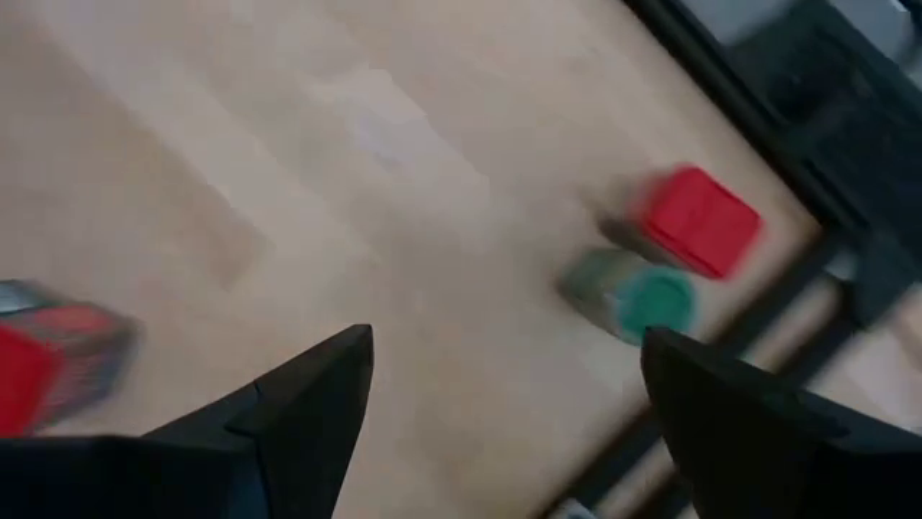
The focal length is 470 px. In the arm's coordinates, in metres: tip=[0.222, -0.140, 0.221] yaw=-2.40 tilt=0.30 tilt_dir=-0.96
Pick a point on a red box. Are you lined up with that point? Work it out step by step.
Red box: at (699, 222)
Spot straight below the gripper: (465, 270)
Offset right in the image ≈ 0.130 m
Offset up in the image ≈ 0.033 m
Image right, in the arm's axes = (cos(yaw), sin(yaw)) = (cos(-2.40), sin(-2.40)) = (-0.737, -0.675)
Image up, in the arm's axes = (-sin(yaw), cos(yaw)) = (0.675, -0.737)
Move = offset right · image right + offset up · image up = 0.130 · (-0.737, -0.675) + 0.033 · (0.675, -0.737) = (-0.074, -0.112) m
Target = tip + move = (0.222, -0.140) + (-0.074, -0.112) = (0.148, -0.252) m
Distance to move = √((-0.074)² + (-0.112)²) = 0.134 m
Lined up (within 0.02 m)? 0.134 ≥ 0.02, so no
